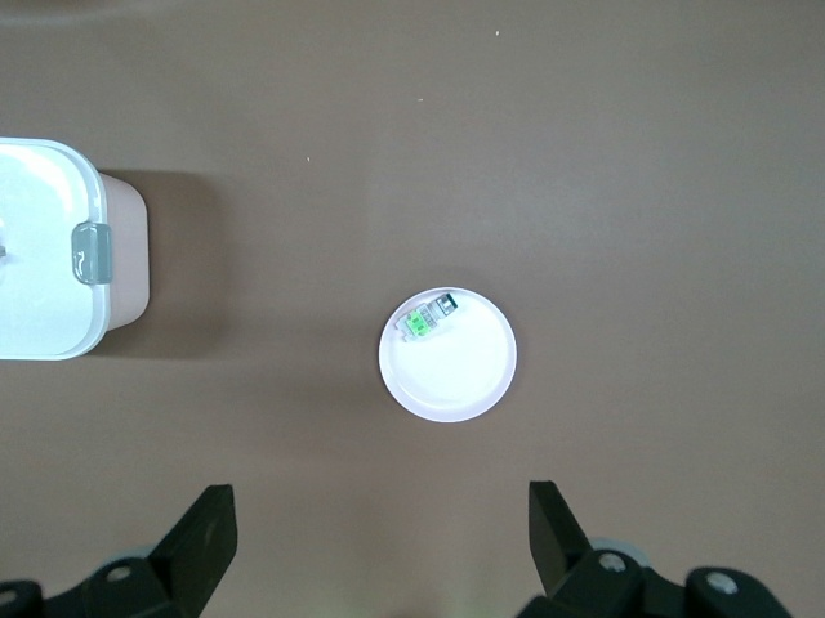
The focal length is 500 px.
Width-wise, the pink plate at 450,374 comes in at 0.183 meters.
